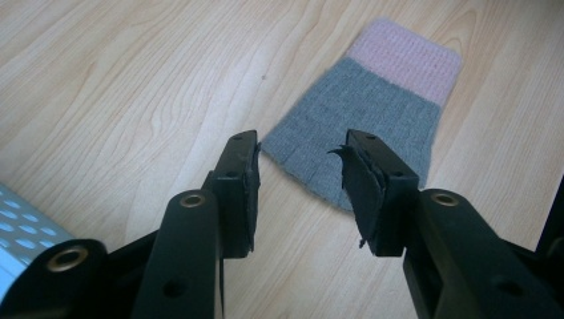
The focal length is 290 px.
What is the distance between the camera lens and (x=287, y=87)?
9.11 inches

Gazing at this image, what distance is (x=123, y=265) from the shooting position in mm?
66

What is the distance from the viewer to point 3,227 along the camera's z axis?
0.474 feet

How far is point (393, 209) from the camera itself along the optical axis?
0.264 ft

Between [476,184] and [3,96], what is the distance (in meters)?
0.365

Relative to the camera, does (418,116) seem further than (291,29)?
No

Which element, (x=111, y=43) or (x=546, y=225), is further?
(x=111, y=43)

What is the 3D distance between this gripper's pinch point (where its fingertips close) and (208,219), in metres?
0.052

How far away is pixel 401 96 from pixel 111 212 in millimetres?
231

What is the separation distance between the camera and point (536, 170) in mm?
219

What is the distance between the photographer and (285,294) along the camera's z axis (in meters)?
0.188

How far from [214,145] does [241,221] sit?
0.141m

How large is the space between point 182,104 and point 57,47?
0.389 ft

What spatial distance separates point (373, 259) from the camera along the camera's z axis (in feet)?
0.642

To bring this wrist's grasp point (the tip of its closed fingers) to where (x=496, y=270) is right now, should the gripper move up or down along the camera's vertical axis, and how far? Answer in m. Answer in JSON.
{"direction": "down", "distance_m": 0.019}

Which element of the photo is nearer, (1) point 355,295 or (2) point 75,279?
(2) point 75,279

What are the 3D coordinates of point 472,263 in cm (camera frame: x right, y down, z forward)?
(3.7, 2.0, 5.5)

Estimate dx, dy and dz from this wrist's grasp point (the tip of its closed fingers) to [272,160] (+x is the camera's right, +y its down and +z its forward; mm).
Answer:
(-17, -2, 102)

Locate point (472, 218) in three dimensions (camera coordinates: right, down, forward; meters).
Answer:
(0.045, 0.014, 0.068)

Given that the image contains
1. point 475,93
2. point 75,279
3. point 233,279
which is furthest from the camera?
point 475,93

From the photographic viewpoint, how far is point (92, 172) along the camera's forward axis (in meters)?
0.206

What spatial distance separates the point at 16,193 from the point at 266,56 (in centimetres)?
20.7

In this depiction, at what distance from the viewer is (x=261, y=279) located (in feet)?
0.621

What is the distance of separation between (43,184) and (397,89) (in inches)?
10.70

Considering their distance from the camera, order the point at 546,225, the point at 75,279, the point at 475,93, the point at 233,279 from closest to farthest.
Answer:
the point at 75,279 < the point at 233,279 < the point at 546,225 < the point at 475,93

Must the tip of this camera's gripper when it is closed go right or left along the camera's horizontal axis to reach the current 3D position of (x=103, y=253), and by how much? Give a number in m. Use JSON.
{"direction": "left", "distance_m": 0.047}

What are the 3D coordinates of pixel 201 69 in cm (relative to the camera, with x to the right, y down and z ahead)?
(-6.5, -7.3, 23.4)
